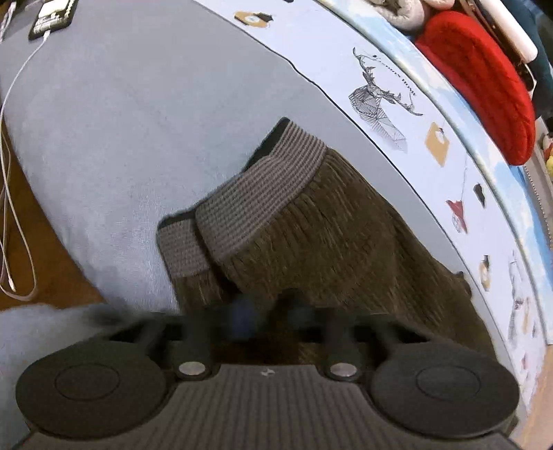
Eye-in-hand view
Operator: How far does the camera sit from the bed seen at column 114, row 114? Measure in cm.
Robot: Looks like 20.4 centimetres.
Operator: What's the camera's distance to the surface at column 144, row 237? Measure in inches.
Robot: Approximately 7.4 inches.
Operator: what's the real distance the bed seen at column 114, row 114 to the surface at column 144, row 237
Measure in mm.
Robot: Looks like 134 millimetres.
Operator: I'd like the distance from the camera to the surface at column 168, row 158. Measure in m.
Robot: 0.212 metres from the camera.
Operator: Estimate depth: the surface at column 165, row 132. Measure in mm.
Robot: 218 millimetres from the camera.
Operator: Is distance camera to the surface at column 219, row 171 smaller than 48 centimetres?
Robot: Yes
